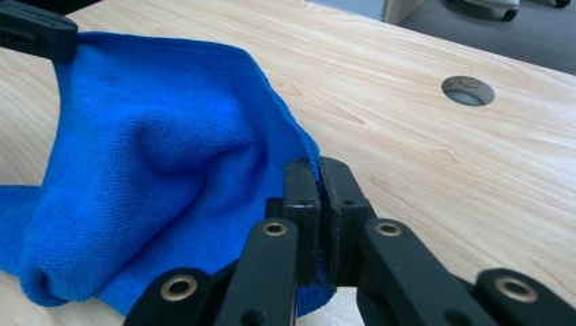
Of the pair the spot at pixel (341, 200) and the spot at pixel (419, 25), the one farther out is the spot at pixel (419, 25).
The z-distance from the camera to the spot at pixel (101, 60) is 7.6 in.
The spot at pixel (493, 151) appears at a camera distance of 9.7 in.
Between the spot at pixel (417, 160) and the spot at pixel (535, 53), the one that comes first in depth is the spot at pixel (417, 160).
